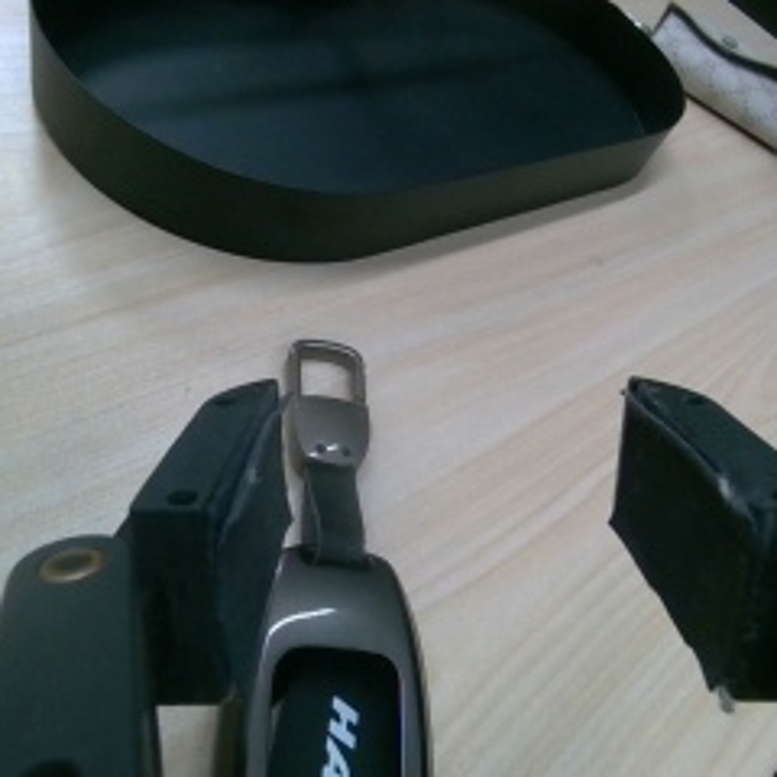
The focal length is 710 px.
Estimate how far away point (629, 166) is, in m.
0.309
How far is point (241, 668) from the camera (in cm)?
8.0
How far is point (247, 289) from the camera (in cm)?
20.8
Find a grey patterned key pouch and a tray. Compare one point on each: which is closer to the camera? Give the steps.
Grey patterned key pouch: pixel (736, 85), depth ≈ 39.4 cm
Tray: pixel (315, 131), depth ≈ 26.2 cm
Depths: 26.2 < 39.4
Answer: tray
